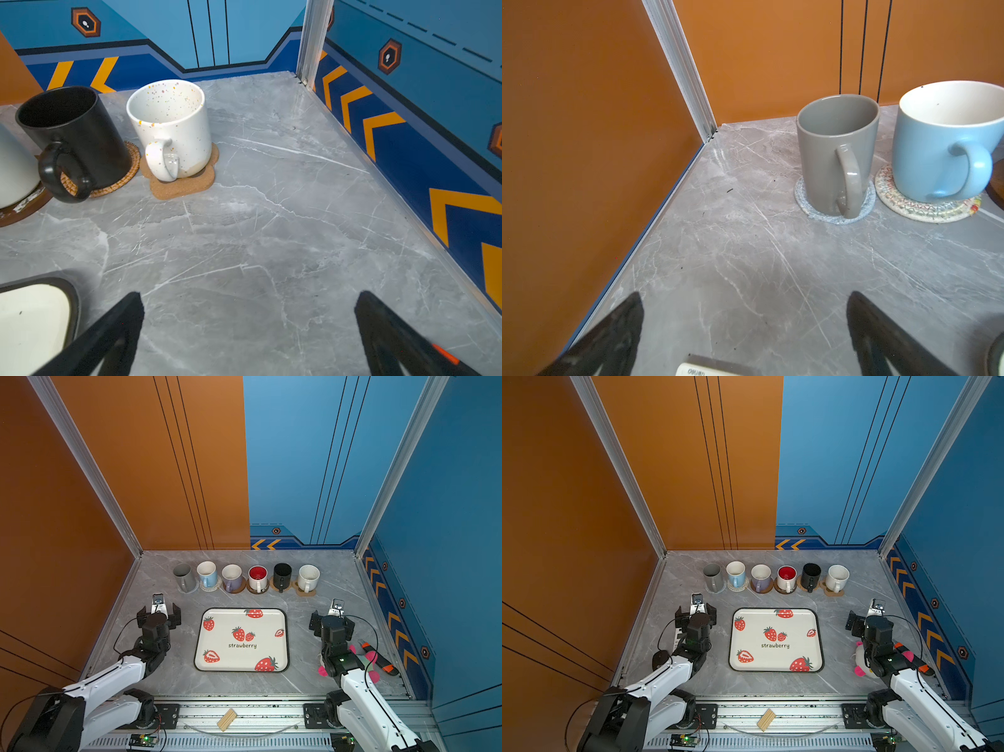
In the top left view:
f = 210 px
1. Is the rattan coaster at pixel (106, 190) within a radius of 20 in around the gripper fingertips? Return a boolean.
True
